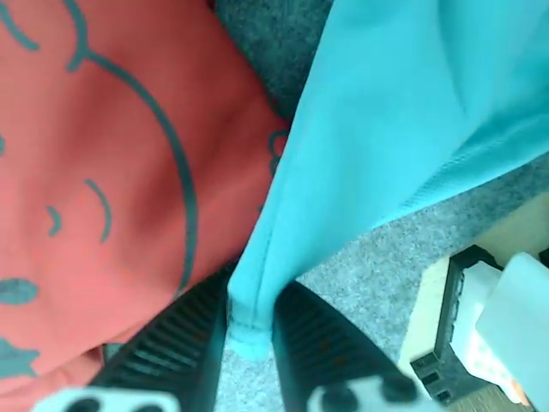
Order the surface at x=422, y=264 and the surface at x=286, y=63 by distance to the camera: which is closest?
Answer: The surface at x=286, y=63
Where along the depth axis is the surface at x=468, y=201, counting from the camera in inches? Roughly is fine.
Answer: 7 in
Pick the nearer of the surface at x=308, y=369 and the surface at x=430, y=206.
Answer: The surface at x=308, y=369
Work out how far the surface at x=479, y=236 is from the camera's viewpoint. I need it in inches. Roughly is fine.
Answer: 7 in
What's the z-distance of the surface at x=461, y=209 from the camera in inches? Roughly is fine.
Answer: 7 in
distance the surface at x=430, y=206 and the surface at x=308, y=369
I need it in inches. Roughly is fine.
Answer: 4 in
